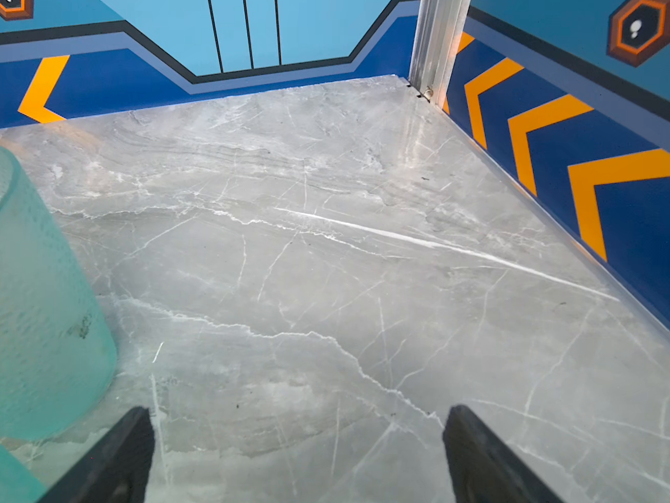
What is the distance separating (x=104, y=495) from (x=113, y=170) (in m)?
0.296

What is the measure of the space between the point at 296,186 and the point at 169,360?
158 millimetres

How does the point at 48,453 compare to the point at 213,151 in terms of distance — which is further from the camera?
the point at 213,151

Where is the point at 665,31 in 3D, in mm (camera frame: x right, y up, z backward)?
(214, 135, -237)

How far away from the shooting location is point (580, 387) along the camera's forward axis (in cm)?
19.6

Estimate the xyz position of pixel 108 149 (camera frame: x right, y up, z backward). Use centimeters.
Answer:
(-22.3, 9.4, -31.5)

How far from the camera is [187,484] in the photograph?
0.156 m

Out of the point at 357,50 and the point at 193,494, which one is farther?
the point at 357,50

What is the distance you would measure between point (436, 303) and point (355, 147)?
0.168 meters

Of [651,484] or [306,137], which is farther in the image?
[306,137]

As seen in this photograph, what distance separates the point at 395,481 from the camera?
16.3 cm

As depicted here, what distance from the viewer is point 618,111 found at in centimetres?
27.6

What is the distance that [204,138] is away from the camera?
0.332 metres

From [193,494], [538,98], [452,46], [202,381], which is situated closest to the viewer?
[193,494]

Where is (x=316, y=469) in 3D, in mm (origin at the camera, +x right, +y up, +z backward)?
(-9, -92, -163)

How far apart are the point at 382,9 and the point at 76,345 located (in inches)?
17.57

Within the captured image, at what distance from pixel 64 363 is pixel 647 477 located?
0.847 feet

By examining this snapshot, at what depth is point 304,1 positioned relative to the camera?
377mm

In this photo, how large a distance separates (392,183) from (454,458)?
227 millimetres

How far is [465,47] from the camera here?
1.351ft

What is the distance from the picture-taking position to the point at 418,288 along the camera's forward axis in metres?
0.230

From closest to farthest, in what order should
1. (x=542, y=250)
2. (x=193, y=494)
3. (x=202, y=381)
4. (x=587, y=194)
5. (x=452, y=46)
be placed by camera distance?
(x=193, y=494) < (x=202, y=381) < (x=542, y=250) < (x=587, y=194) < (x=452, y=46)

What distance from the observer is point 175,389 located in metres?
0.181
